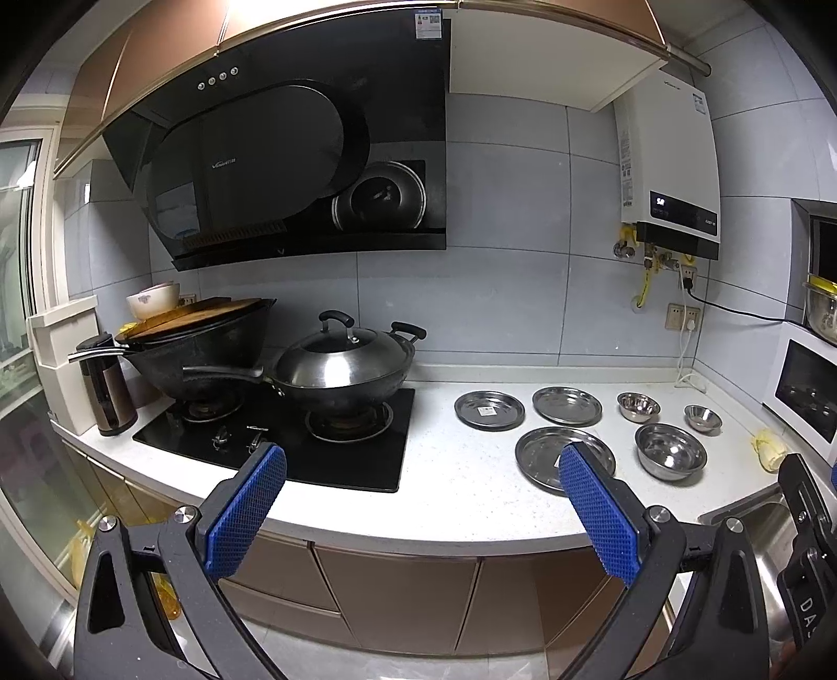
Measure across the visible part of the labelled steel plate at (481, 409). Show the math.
Physical size ≈ 17.0 cm
Edges: (454, 410), (524, 410)
Size in the image = 524 - 454 = 70 px
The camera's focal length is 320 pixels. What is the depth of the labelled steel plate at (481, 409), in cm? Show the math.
Depth = focal length × physical size / size in the image = 320 × 17.0 / 70 = 77.7 cm
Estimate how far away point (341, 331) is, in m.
0.67
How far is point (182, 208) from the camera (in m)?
0.51
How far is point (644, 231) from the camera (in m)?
0.61
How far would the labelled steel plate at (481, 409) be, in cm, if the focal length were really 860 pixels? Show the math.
Depth = focal length × physical size / size in the image = 860 × 17.0 / 70 = 208.9 cm
